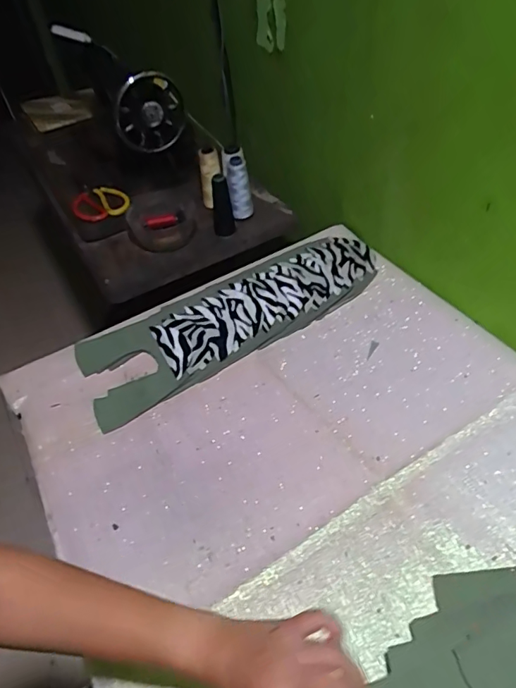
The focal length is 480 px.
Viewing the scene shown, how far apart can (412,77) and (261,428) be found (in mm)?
619

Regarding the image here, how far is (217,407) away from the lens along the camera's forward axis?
2.080ft

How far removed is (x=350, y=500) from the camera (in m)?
0.54

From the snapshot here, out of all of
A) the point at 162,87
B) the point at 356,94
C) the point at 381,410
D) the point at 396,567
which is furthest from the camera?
the point at 162,87

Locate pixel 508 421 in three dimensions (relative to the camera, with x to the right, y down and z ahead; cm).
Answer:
(30.1, 9.3, 58.3)

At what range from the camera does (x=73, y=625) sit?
0.35 metres

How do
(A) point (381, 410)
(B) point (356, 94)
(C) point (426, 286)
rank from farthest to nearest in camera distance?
(B) point (356, 94) → (C) point (426, 286) → (A) point (381, 410)

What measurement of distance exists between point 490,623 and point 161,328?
0.53m

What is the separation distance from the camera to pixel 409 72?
789mm

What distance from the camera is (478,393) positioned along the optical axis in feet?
2.02

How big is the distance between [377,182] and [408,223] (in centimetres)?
9.9

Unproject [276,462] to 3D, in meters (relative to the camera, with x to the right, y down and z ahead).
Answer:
(0.022, 0.141, 0.578)

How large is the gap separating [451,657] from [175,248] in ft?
2.36

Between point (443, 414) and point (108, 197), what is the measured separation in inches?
29.21

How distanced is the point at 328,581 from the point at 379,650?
7.3 centimetres

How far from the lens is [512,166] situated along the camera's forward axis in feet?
1.83

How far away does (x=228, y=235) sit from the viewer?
88.9 cm

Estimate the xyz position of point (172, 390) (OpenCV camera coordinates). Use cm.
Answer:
(-11.6, 6.3, 65.8)

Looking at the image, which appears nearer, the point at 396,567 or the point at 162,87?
the point at 396,567

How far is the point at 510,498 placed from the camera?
524mm

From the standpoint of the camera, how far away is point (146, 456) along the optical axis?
1.956ft

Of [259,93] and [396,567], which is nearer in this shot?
[396,567]

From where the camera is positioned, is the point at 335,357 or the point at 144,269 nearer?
the point at 335,357
